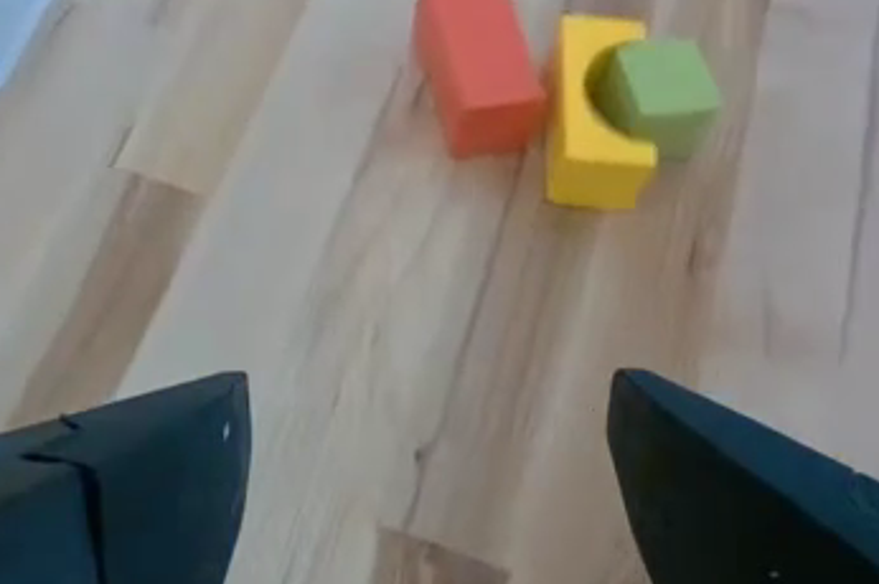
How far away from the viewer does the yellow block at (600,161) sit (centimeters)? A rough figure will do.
Around 27 cm.

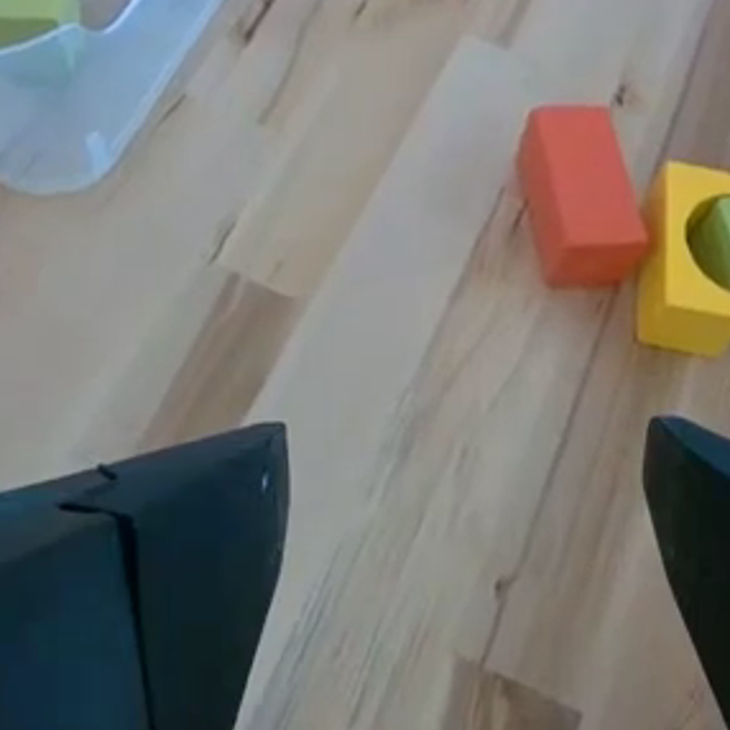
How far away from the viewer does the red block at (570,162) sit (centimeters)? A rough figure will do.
Around 30 cm.

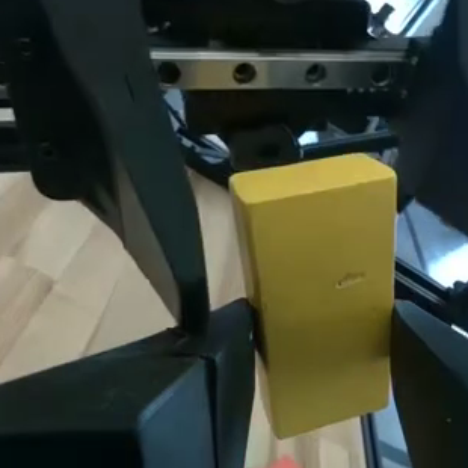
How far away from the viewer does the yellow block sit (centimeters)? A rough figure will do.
Around 8 cm.

